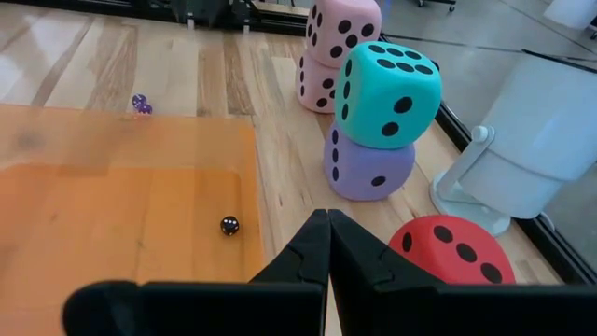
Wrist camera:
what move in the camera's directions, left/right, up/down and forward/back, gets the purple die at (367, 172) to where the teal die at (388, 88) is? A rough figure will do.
right 3 millimetres / up 72 millimetres / back 68 millimetres
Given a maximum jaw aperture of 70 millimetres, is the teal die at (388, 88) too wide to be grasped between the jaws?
yep
